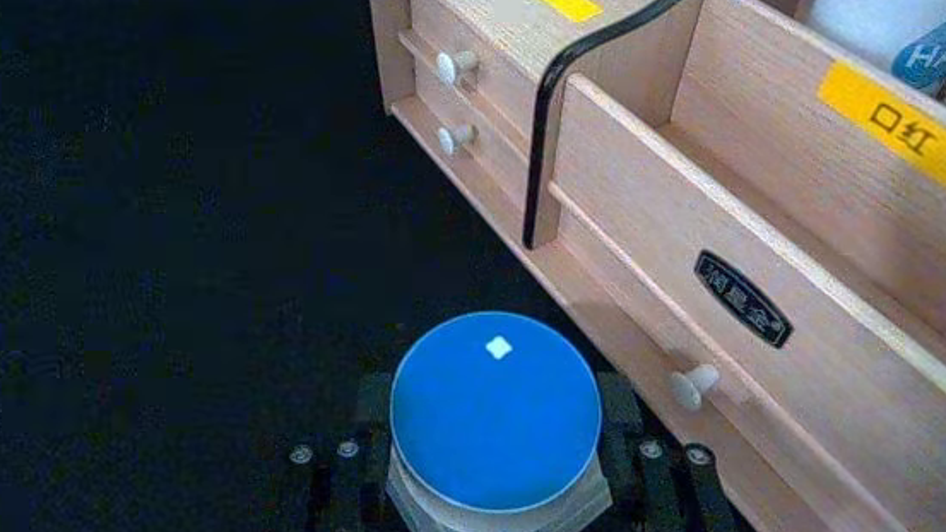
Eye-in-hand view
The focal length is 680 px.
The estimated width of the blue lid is 47 millimetres.
